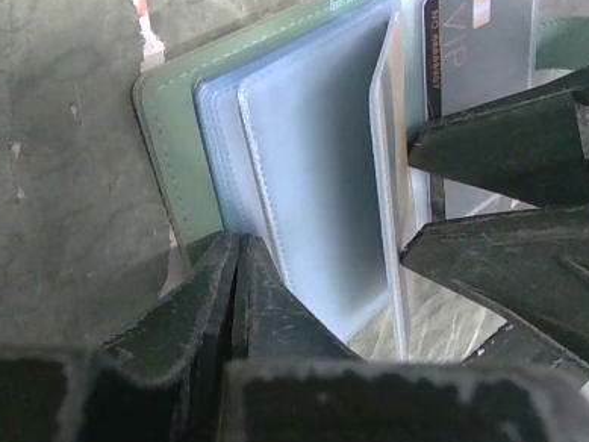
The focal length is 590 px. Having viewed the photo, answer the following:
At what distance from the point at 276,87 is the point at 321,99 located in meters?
0.017

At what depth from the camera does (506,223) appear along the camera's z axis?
0.466 ft

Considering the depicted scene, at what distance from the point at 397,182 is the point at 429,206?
3.3 centimetres

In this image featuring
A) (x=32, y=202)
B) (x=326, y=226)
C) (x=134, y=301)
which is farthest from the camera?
(x=326, y=226)

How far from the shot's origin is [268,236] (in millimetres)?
151

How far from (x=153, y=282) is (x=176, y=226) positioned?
15mm

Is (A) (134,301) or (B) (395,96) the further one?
(B) (395,96)

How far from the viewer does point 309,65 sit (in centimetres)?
14.0

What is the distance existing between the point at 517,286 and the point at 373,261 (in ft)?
0.163

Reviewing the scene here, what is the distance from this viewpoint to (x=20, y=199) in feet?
0.372

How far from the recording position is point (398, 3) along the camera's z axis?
161 mm

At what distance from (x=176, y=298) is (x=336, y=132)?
2.83 inches

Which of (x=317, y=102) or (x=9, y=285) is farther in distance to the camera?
(x=317, y=102)

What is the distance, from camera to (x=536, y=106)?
0.562 ft

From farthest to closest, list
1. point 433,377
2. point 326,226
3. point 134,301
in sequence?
point 326,226 → point 134,301 → point 433,377

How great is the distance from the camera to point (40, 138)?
0.112 metres

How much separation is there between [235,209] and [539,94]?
9.5cm

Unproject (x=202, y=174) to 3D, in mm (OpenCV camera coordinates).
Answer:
(-22, -11, 137)

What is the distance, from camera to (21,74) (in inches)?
4.15

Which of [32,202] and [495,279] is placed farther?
[495,279]

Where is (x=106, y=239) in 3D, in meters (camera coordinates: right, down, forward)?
(-0.042, 0.004, 0.130)

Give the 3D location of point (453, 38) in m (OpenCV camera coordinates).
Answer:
(0.049, -0.056, 0.181)

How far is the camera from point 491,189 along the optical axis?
194 mm
